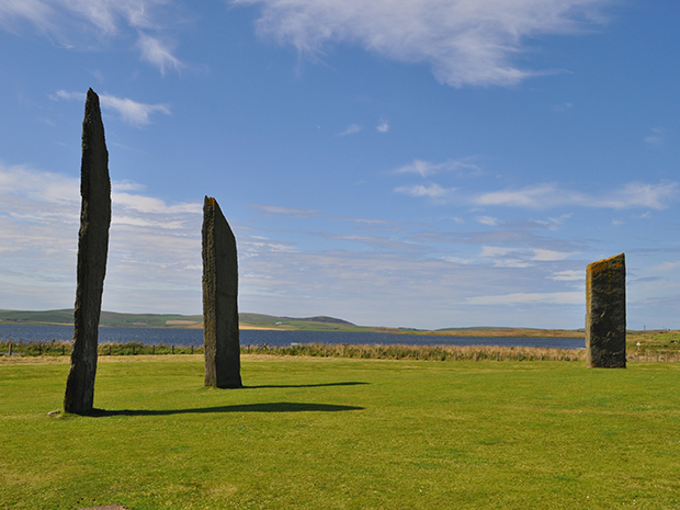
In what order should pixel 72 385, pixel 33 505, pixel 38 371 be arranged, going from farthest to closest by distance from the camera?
pixel 38 371, pixel 72 385, pixel 33 505

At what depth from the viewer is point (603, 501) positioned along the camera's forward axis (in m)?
5.62

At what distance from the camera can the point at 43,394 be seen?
17006mm

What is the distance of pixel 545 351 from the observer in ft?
139

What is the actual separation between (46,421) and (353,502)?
8.00 m

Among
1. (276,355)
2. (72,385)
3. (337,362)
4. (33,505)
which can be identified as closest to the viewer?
(33,505)

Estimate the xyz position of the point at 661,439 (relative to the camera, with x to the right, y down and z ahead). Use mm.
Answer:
(4883, 2796, 8428)

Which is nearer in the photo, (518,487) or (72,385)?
(518,487)

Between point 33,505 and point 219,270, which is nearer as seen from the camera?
point 33,505

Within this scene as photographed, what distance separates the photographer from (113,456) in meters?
7.90

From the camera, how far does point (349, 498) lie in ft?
19.2

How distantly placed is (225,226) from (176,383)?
600 centimetres

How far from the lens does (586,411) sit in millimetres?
11177

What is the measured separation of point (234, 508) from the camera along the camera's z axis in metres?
5.67

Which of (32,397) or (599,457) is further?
(32,397)

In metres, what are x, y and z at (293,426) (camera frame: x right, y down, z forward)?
(-0.83, 3.04, 10.00)

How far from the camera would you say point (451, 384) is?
16.7 metres

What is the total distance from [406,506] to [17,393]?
1579 cm

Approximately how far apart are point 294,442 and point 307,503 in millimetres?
2933

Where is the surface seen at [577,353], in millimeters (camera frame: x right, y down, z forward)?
(17288, 7193, 40572)

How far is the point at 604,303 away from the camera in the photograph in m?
22.7

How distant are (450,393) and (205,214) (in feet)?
31.4

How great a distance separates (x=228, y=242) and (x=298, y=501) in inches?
544
